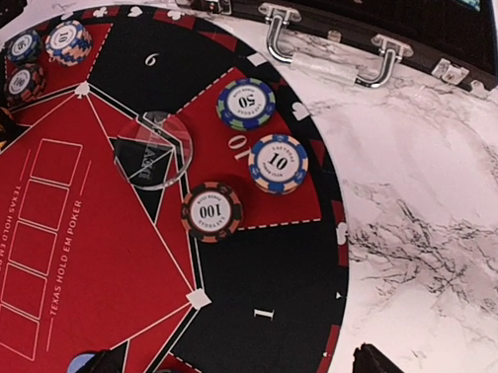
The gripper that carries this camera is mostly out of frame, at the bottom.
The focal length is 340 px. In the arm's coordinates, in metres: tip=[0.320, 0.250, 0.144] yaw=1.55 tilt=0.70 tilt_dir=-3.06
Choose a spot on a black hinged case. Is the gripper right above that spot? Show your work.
Black hinged case: at (442, 38)
Where the gripper would land: (251, 319)
Gap right in the image: about 0.173 m
Gap up in the image: about 0.217 m
Image right, in the arm's axes = (cos(yaw), sin(yaw)) = (cos(1.55), sin(1.55)) = (0.021, 1.000)
Image up, in the arm's axes = (-sin(yaw), cos(yaw)) = (-1.000, 0.021)
Move = gap right * image right + gap up * image up = 0.173 * (0.021, 1.000) + 0.217 * (-1.000, 0.021) = (-0.213, 0.178) m
Target = tip + move = (0.320, 0.250) + (-0.213, 0.178) = (0.107, 0.428) m
Distance to move = sqrt((-0.213)^2 + 0.178^2) = 0.278 m
Lined up (within 0.02 m)? 0.278 >= 0.02, so no
